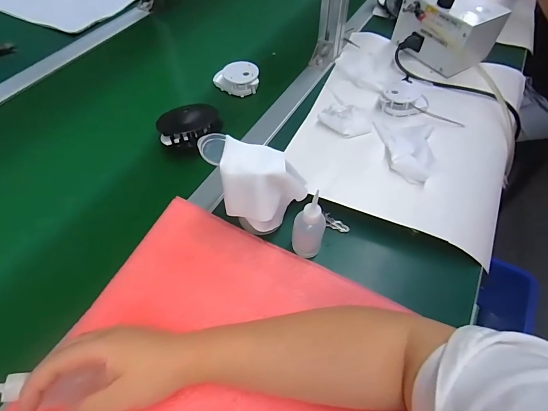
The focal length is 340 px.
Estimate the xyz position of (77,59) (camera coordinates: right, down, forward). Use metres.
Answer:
(-0.395, -0.297, 0.698)

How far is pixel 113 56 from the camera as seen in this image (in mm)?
740

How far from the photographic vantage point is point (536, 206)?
4.449 ft

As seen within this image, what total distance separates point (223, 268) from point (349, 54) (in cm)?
49.6

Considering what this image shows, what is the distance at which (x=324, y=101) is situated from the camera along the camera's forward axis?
23.23 inches

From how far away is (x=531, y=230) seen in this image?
144.8cm

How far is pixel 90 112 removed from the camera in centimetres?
76.2

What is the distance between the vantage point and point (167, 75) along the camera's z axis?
85.1 cm

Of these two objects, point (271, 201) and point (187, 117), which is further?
point (187, 117)

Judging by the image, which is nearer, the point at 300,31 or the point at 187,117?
the point at 187,117

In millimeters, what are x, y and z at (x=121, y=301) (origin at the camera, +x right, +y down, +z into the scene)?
(-165, 104, 381)

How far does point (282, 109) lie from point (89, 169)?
1.628 ft

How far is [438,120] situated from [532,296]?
574 millimetres

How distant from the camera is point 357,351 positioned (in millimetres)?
304

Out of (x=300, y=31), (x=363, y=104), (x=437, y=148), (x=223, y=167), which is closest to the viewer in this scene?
(x=223, y=167)

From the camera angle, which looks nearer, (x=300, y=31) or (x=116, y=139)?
(x=116, y=139)

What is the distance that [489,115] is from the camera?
20.43 inches

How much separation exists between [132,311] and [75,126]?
21.42 inches

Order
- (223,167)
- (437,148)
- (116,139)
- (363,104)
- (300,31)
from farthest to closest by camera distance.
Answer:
1. (300,31)
2. (116,139)
3. (363,104)
4. (437,148)
5. (223,167)

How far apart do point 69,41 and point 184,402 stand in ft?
2.394

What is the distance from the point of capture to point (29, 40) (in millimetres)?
703

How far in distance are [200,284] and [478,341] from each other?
287 mm

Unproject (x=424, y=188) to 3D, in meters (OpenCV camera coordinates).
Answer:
(0.207, -0.024, 0.450)
